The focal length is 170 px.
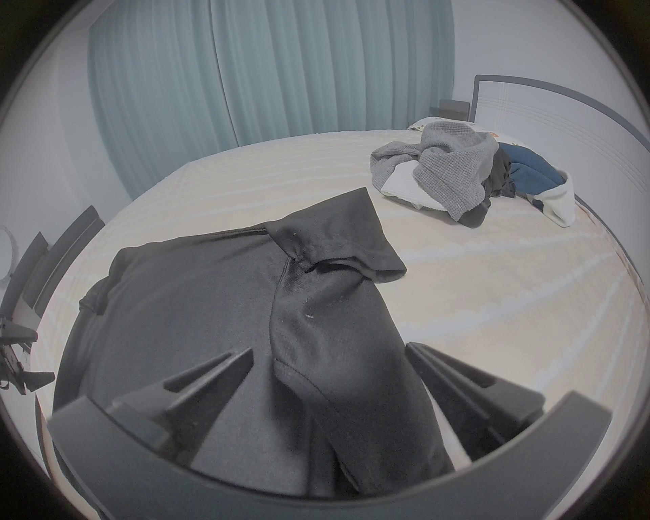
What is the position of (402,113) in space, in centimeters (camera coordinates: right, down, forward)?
(60.1, -112.9, 102.7)

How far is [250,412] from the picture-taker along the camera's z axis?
8.2 cm

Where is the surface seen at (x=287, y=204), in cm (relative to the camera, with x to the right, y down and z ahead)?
(-5.7, -8.5, 25.9)

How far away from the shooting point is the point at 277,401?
3.43 inches

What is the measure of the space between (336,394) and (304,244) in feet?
0.362

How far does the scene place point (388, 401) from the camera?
0.082 m

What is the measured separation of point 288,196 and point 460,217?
256 mm

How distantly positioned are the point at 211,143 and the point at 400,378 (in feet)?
5.689

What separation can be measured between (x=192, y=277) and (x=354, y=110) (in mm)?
1427

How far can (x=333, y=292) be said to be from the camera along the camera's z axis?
0.438 feet

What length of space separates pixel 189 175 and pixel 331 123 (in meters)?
1.021

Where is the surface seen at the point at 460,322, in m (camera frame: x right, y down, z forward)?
(0.107, 0.049, 0.113)

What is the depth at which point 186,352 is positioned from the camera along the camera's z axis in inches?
4.32

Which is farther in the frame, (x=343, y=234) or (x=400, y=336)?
(x=343, y=234)

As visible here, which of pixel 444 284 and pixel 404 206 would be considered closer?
pixel 444 284

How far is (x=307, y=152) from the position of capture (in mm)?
510

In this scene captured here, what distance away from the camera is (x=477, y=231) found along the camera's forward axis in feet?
0.608

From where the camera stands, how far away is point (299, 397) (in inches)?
3.47

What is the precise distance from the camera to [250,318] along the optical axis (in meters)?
0.131

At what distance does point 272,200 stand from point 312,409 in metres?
0.280

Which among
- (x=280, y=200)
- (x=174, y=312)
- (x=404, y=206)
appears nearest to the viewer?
(x=174, y=312)

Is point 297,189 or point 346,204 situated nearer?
point 346,204

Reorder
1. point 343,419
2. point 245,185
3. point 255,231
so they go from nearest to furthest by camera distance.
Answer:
point 343,419
point 255,231
point 245,185
